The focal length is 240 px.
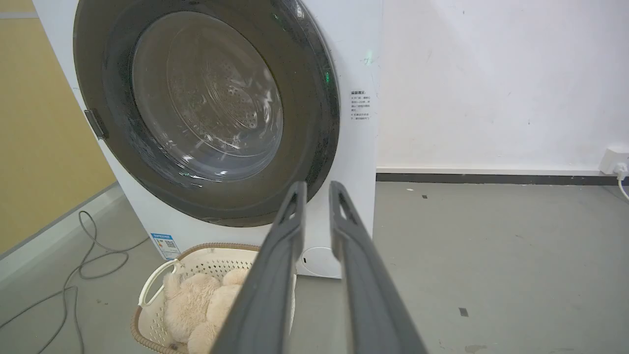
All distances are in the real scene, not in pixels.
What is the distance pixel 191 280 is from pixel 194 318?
0.294 feet

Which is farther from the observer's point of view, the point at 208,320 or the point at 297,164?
the point at 208,320

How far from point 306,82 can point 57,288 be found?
3.221 feet

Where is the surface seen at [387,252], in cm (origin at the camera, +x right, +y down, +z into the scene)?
(22.4, 23.0, 71.6)

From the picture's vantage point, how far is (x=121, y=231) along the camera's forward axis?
0.919m

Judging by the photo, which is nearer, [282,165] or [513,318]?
[282,165]

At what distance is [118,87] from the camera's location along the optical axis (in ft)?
1.432

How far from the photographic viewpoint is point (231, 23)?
1.124 ft

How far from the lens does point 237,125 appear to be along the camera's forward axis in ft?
1.623

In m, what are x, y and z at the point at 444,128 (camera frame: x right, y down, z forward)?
(0.477, -0.173, 0.863)

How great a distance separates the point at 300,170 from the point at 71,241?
105.7cm

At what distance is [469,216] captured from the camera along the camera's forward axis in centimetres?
81.2

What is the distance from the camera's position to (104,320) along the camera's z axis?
1.969 ft

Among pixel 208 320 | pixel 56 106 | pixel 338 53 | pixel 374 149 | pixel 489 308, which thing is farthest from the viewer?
pixel 56 106

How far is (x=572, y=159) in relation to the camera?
2.726 feet

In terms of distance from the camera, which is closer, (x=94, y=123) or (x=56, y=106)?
(x=94, y=123)

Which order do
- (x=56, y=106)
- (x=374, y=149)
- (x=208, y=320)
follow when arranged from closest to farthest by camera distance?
(x=374, y=149) < (x=208, y=320) < (x=56, y=106)

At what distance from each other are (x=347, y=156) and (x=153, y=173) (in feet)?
1.337

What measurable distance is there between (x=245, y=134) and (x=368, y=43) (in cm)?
29.0

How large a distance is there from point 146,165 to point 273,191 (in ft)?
0.931

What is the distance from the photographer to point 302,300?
603mm

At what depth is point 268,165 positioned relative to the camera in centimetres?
46.3

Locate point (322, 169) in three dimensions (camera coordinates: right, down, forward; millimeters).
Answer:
(15, -10, 401)
